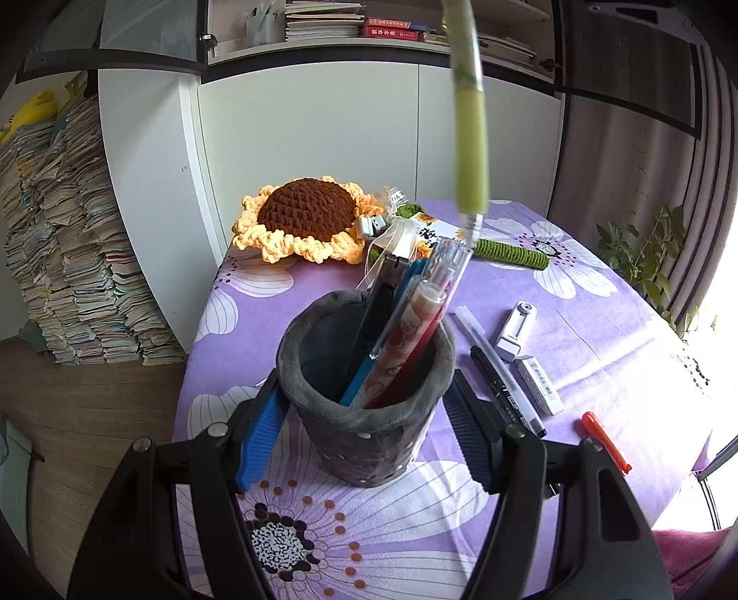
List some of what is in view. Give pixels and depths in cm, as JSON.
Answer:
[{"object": "white correction tape", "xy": [517, 330], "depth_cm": 23.0}, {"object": "purple flowered tablecloth", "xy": [323, 522], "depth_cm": 12.6}, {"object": "black marker", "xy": [505, 394], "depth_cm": 18.2}, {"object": "grey felt pen holder", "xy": [364, 446], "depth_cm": 9.3}, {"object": "white pen", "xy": [485, 342], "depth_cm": 22.9}, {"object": "crochet sunflower", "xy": [305, 217], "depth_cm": 31.1}]

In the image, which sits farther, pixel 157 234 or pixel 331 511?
pixel 157 234

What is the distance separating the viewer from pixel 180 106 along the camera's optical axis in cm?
37.8

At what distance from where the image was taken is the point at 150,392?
72.4 centimetres

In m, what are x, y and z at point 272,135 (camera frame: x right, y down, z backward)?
(-0.223, -0.379, -0.537)

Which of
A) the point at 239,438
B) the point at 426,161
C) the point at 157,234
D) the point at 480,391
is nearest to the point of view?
the point at 239,438

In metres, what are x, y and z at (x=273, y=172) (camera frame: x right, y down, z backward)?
(-0.231, -0.305, -0.593)

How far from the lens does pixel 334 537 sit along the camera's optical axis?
0.391 ft

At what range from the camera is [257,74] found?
0.433 meters

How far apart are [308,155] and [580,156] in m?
0.866

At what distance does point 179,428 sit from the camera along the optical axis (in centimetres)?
16.4

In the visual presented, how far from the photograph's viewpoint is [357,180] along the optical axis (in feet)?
2.163

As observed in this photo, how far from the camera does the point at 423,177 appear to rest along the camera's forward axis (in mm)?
690

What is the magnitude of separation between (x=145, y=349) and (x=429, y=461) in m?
1.077

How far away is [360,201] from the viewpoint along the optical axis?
0.377m

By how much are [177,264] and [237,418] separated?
694mm

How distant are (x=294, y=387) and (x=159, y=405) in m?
0.952

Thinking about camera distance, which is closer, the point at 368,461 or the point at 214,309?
the point at 368,461
